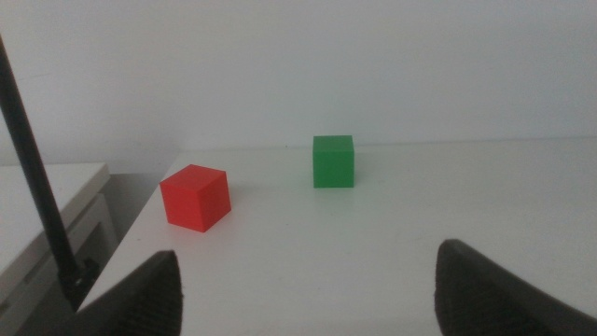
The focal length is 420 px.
Q1. How far does the TCP still need to travel forward to reach the level of the red cube located at (196, 196)? Measure in meters.
A1. Around 0.304 m

Q2. Say whether the arm needs to shift left or right to align with the red cube located at (196, 196).
A2. Left

Q3. Is the green cube located at (332, 147) still farther away than 0.7 m along the line the tool tip is pointing? True or false?
A3. False

Q4. How far across, left or right, is the green cube located at (332, 147) from the jaws? Measure in meters.
A4. Right by 0.039 m

Q5. How long is a straight line from the fingertips to the dark rod located at (11, 104)? Measure in meters.
A5. Around 0.412 m

